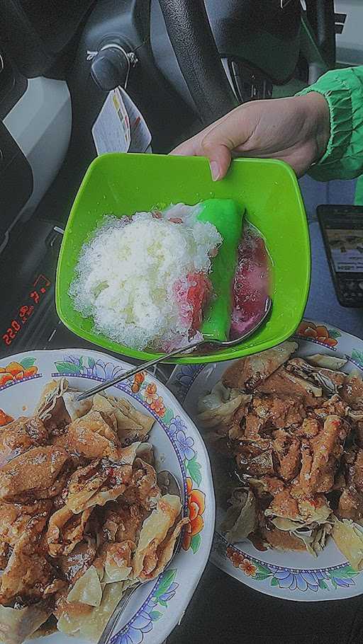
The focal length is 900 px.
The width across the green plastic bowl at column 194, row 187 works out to 156 millimetres.
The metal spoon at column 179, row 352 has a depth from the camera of 554 millimetres.
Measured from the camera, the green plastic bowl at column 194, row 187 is 598 millimetres away.
